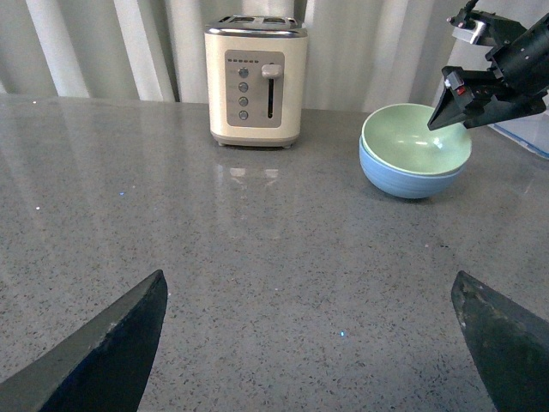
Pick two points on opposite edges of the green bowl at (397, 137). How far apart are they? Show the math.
Real span ≈ 13.5 cm
Opposite edges: (362, 130), (470, 148)
Apparent span = √((470 - 362)² + (148 - 130)²) = 109 px
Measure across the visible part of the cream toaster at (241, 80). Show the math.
Real span ≈ 14.1 cm
Opposite edges: (208, 79), (303, 82)
Apparent span = √((303 - 208)² + (82 - 79)²) = 95 px
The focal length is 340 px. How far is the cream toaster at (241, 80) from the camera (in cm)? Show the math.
Depth = focal length × real span / apparent span = 340 × 14.1 / 95 = 50.5 cm
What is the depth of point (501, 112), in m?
0.392
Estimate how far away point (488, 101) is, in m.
0.368
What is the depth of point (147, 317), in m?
0.085
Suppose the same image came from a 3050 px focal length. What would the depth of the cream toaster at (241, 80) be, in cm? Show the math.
Depth = focal length × real span / apparent span = 3050 × 14.1 / 95 = 452.7 cm
